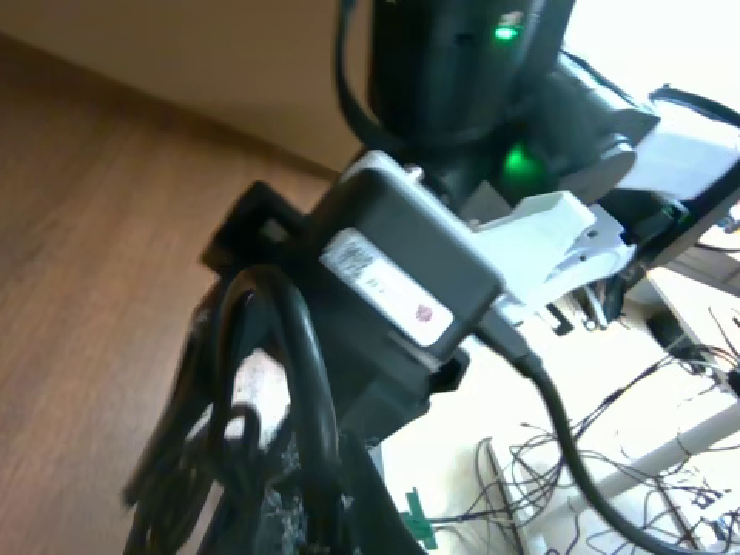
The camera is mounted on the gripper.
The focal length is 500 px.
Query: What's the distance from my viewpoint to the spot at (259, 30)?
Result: 766 mm
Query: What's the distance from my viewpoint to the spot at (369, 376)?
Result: 161 mm
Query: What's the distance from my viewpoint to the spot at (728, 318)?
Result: 1348 mm
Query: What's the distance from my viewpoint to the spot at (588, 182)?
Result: 231 mm
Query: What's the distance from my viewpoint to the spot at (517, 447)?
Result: 1869 mm
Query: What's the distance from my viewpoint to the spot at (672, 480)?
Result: 1558 mm
